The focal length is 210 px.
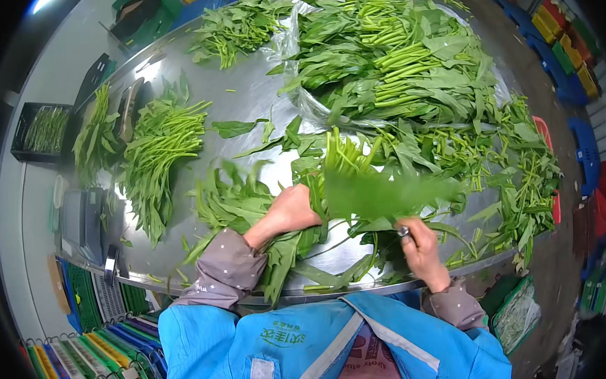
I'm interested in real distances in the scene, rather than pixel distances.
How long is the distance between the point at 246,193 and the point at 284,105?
0.250 meters

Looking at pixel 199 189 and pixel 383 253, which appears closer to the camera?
pixel 383 253

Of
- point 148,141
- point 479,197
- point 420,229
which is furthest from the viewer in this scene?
point 148,141

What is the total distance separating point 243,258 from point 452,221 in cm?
46.3

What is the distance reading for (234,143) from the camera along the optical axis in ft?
1.789

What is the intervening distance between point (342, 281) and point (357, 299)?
13.6cm

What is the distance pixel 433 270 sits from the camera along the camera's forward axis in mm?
275

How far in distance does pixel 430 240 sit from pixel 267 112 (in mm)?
479

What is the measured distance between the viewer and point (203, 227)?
1.708 feet

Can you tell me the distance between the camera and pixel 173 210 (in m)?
0.542

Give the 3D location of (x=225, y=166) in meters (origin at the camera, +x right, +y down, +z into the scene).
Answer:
(-0.192, -0.058, 0.502)

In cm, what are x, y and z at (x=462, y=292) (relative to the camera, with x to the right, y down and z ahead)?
(25.5, 16.5, 24.2)

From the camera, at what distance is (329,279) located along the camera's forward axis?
1.452 ft

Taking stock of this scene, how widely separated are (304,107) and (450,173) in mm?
366

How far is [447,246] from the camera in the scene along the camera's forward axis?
41.3cm

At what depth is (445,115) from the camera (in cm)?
36.6

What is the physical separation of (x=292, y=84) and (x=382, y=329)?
47.6cm

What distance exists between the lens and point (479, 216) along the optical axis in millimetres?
406

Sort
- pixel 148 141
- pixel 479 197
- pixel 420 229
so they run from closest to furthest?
pixel 420 229 → pixel 479 197 → pixel 148 141

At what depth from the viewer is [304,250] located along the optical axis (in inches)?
13.45

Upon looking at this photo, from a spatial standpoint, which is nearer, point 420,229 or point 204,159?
point 420,229

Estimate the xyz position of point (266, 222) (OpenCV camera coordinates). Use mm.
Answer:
(-56, 50, 317)

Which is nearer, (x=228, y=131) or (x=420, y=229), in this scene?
(x=420, y=229)
